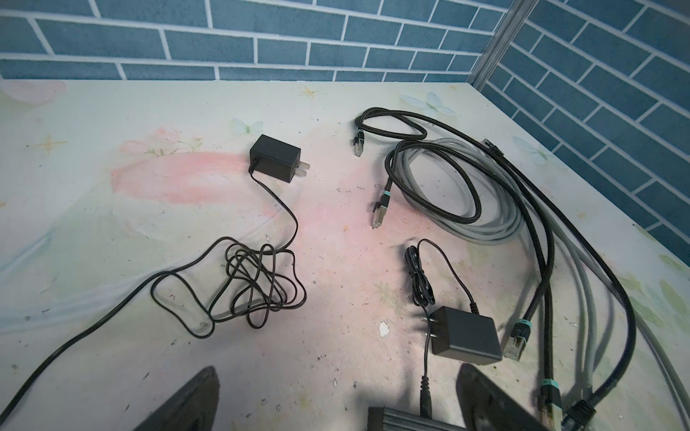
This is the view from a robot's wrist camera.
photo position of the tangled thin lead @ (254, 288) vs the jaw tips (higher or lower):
higher
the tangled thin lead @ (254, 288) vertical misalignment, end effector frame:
down: 4 centimetres
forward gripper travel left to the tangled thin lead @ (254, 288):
11 centimetres
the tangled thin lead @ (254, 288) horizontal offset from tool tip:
left: 7 centimetres
